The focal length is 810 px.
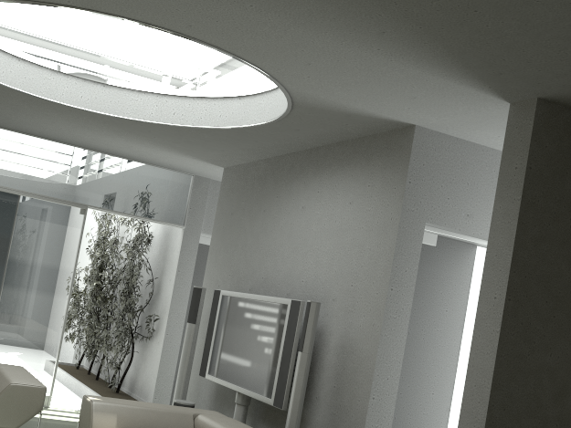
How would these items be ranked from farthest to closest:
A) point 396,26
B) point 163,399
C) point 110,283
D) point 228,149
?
point 110,283
point 163,399
point 228,149
point 396,26

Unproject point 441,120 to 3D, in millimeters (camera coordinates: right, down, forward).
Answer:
(956, -576, 5142)

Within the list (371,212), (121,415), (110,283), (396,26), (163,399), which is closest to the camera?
(396,26)

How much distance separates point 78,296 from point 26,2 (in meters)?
6.49

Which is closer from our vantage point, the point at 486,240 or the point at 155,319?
the point at 486,240

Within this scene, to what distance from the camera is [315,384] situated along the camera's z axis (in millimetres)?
5722

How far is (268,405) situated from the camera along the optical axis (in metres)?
6.27

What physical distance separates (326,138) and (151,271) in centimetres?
372

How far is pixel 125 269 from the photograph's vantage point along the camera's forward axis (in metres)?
9.71

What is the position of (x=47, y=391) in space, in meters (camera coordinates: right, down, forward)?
(-2.42, 1.81, 8.01)

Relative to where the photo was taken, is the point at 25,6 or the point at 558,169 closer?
the point at 558,169

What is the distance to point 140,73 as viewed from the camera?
20.4ft

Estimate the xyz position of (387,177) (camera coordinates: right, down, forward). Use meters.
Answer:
(0.68, -0.24, 5.50)

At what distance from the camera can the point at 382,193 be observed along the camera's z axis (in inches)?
217

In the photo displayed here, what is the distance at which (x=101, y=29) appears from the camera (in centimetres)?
530

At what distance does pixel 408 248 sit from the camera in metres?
5.29

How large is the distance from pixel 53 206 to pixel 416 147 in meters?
4.24

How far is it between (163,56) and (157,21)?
1533mm

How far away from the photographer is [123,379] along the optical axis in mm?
9174

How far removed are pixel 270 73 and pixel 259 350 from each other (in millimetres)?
2301

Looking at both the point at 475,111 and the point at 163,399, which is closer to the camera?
the point at 475,111

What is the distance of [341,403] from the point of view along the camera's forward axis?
17.7 feet

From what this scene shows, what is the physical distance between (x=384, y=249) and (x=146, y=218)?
384 cm
